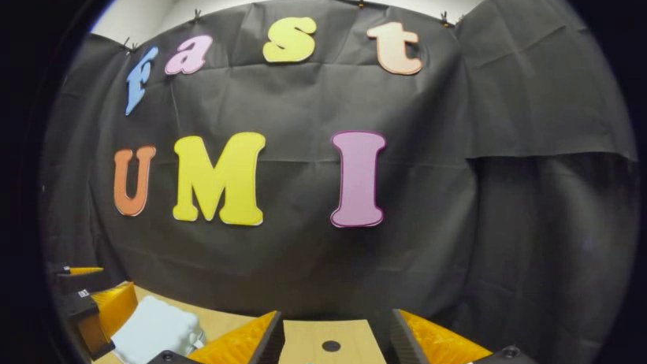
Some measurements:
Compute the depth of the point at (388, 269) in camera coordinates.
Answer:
approximately 0.723 m
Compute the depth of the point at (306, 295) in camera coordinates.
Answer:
approximately 0.720 m
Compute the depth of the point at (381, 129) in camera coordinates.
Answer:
approximately 0.727 m
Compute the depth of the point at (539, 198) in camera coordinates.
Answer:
approximately 0.492 m
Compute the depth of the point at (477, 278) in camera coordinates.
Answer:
approximately 0.673 m
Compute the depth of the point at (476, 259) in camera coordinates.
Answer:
approximately 0.703 m
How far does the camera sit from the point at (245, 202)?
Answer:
approximately 0.727 m
